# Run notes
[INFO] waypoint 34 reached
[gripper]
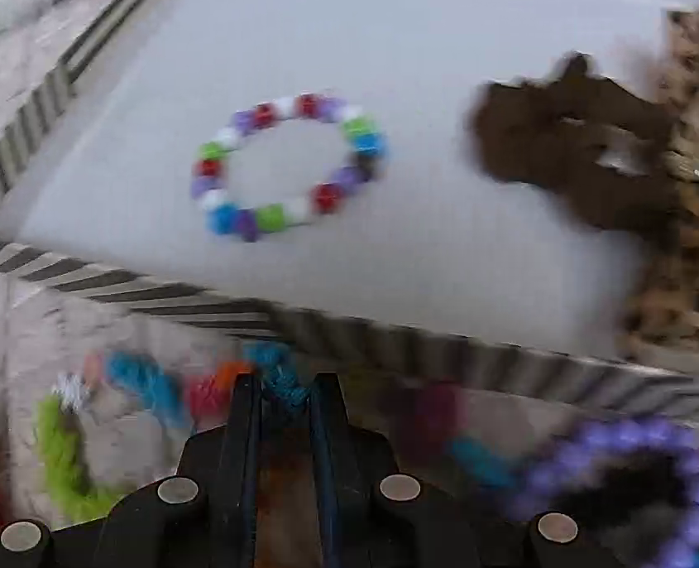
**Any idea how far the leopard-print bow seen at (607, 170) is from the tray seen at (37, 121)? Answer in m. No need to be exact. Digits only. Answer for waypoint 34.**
0.23

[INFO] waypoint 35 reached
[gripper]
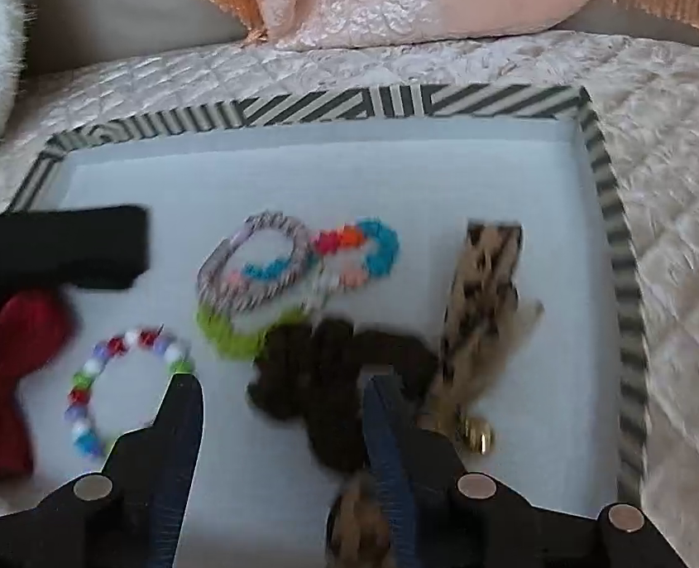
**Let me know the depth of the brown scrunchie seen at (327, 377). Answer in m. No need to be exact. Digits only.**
0.18

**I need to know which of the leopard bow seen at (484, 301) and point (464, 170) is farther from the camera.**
point (464, 170)

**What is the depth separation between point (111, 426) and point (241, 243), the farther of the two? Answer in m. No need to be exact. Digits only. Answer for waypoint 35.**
0.04

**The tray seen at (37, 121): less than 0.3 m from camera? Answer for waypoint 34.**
Yep

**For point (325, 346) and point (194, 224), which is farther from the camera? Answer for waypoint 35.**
point (194, 224)

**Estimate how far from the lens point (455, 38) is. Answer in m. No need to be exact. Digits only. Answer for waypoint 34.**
0.21

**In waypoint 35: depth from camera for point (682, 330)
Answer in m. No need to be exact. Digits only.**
0.19

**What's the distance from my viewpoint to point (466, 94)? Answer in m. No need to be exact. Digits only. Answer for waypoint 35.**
0.23

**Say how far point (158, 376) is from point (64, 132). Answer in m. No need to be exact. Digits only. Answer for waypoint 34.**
0.14

